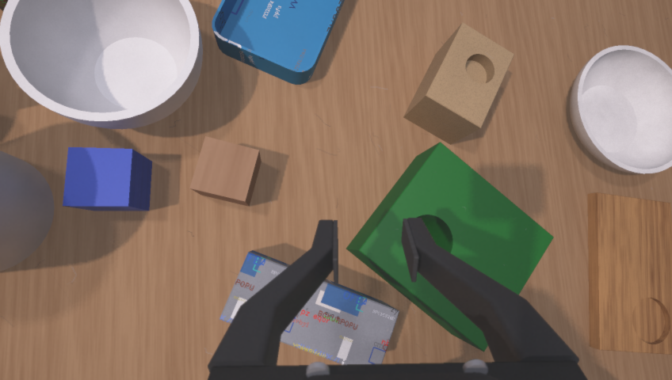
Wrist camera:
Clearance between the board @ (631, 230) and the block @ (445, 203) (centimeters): 6.7 centimetres
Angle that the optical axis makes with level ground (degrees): 78°
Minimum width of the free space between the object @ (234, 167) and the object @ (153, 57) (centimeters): 2.4 centimetres
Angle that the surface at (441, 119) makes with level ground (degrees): 90°
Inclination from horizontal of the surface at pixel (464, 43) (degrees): 0°
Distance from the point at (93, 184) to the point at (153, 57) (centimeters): 9.9 centimetres
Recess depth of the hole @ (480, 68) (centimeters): 0.9 centimetres
